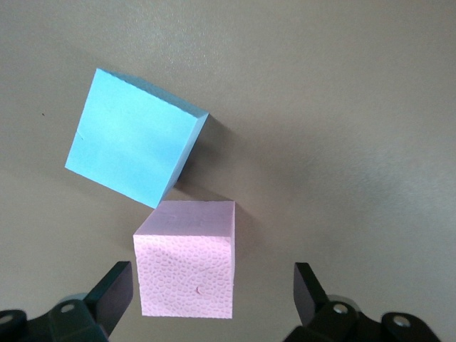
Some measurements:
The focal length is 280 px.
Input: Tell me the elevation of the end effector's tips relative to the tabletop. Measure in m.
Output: I'd estimate 0.070 m.
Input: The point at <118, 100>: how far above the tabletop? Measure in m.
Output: Its height is 0.060 m.
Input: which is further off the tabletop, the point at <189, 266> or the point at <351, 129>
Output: The point at <189, 266> is higher.
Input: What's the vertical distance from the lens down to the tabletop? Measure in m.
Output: The camera is at 0.213 m.
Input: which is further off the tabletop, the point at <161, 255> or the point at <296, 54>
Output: The point at <161, 255> is higher.
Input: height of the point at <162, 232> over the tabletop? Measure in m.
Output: It's 0.056 m up.
